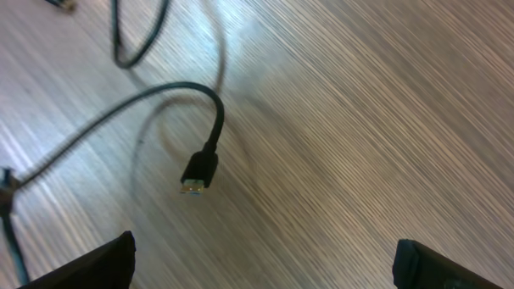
The axial distance from the jaws to the plug at (197, 177) is thirteen centimetres.
Taken left-right from the claw, the plug at (197, 177) is located six centimetres to the left.
